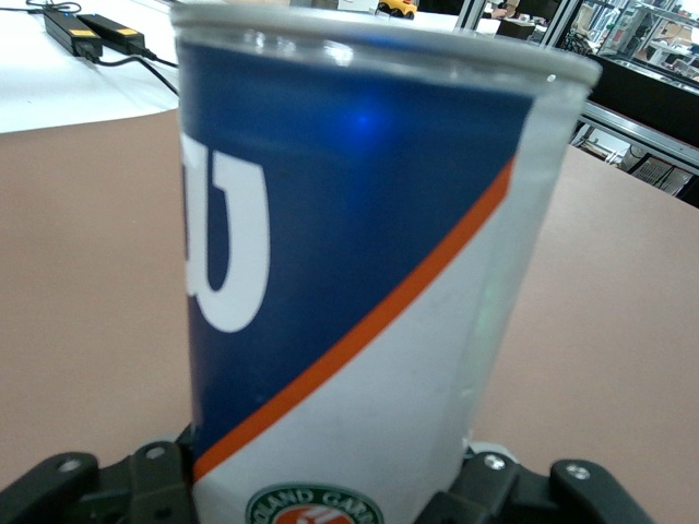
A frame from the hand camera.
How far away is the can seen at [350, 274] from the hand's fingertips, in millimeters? That's about 117 millimeters.
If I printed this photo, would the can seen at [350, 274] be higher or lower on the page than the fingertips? In the photo, the can seen at [350, 274] appears higher than the fingertips.
